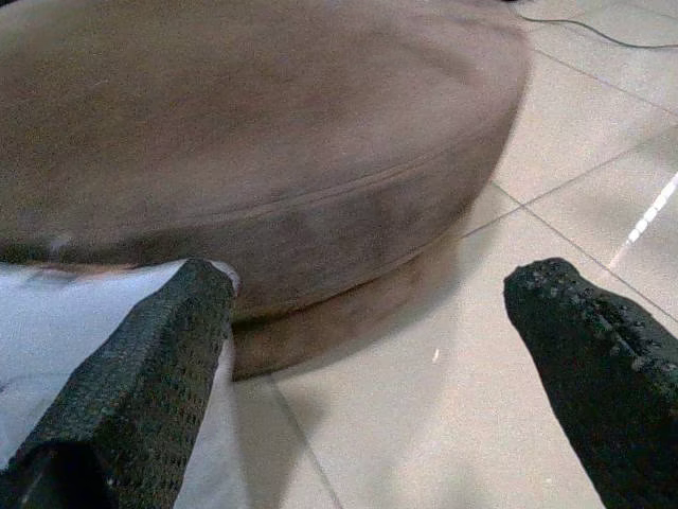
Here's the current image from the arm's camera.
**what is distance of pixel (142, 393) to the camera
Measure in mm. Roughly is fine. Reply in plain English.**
Its depth is about 62 mm.

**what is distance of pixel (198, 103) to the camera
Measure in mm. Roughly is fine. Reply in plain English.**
Its depth is about 309 mm.

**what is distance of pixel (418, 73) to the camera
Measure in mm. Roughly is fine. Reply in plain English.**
Its depth is about 358 mm.

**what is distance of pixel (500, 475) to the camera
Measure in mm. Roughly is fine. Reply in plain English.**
Its depth is about 536 mm.

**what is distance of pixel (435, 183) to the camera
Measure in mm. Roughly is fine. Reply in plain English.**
Its depth is about 394 mm.

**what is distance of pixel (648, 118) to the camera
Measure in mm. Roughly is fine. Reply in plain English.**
Its depth is about 1075 mm.

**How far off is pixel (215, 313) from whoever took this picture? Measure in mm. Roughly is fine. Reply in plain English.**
About 93 mm.

